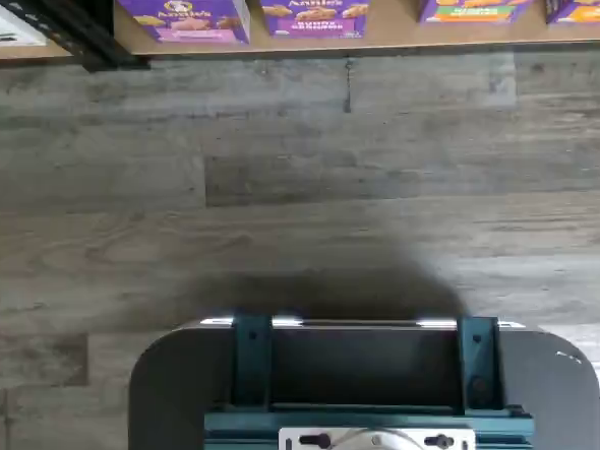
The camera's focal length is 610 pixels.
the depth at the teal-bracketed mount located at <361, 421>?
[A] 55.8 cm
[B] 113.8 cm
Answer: [A] 55.8 cm
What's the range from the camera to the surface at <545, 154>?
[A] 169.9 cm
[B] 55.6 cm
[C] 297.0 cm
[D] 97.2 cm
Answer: [D] 97.2 cm
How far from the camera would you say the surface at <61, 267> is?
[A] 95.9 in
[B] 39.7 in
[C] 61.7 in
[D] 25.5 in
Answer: [B] 39.7 in
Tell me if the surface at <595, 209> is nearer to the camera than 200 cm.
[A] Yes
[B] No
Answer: [A] Yes
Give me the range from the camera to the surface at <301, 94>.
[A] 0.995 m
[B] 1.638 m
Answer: [A] 0.995 m
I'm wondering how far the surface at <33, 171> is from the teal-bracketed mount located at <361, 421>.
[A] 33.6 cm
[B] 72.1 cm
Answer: [B] 72.1 cm
